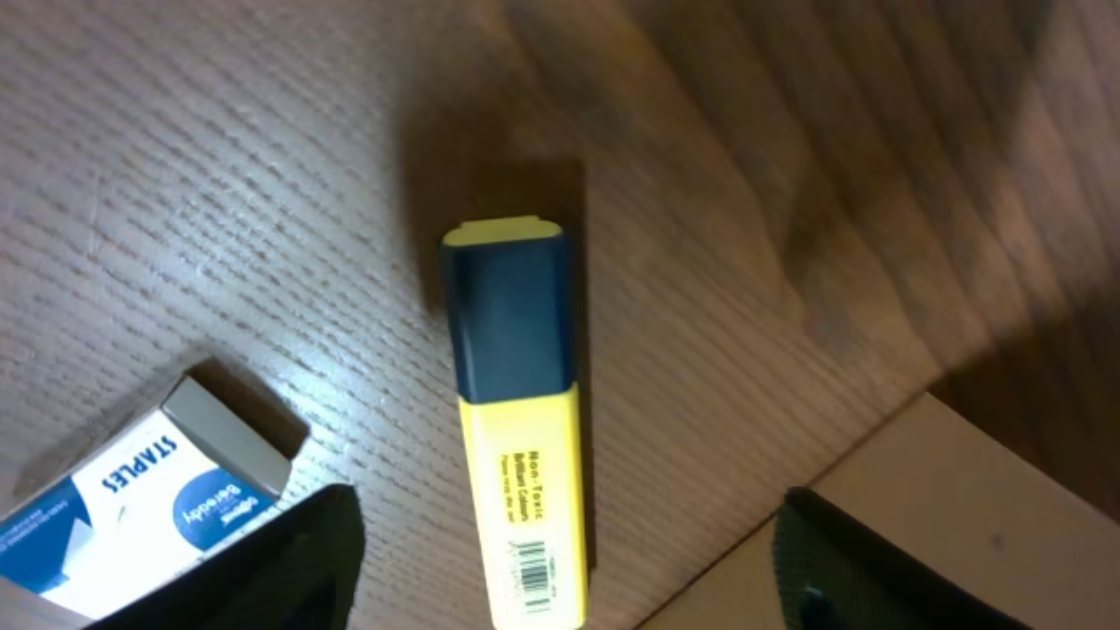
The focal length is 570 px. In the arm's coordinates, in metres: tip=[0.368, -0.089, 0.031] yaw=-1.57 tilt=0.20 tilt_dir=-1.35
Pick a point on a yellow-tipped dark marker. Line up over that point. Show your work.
Yellow-tipped dark marker: at (508, 254)
Where the gripper would land: (536, 431)
Gap right in the image ≈ -0.004 m
Gap up in the image ≈ 0.038 m
Image right, in the arm's axes = (cos(yaw), sin(yaw)) = (cos(-1.57), sin(-1.57)) = (0.001, -1.000)
Image up, in the arm's axes = (-sin(yaw), cos(yaw)) = (1.000, 0.001)
Move = gap right × image right + gap up × image up = -0.004 × (0.001, -1.000) + 0.038 × (1.000, 0.001) = (0.038, 0.004) m
New position = tip + move = (0.368, -0.089) + (0.038, 0.004) = (0.406, -0.085) m
Distance to move = √(0.038² + 0.004²) = 0.038 m
Lined up to begin with (within 0.02 m)? 0.038 ≥ 0.02, so no
